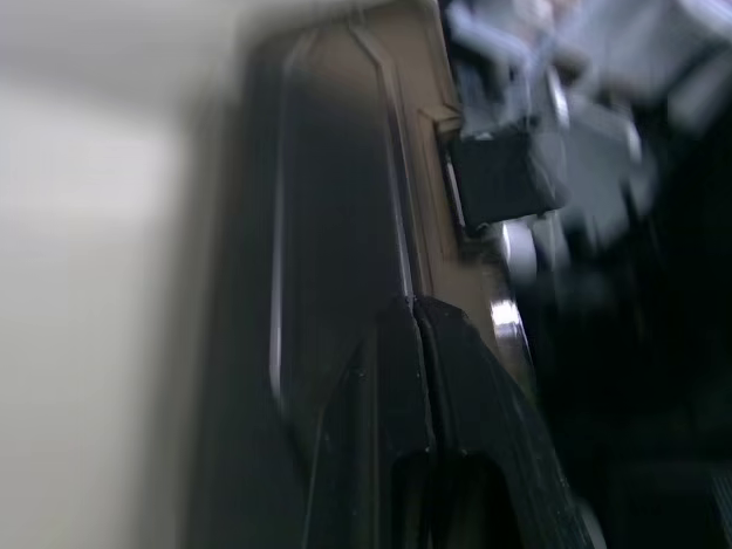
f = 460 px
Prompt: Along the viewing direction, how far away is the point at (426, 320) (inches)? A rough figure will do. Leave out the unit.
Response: 3

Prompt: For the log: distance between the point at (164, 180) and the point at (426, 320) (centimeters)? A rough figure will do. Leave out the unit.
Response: 12

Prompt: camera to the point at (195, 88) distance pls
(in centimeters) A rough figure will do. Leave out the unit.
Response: 19

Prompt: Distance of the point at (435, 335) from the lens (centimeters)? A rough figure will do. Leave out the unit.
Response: 8

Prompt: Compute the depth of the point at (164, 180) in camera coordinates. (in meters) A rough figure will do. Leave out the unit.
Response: 0.16

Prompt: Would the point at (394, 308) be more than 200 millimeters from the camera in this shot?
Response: no

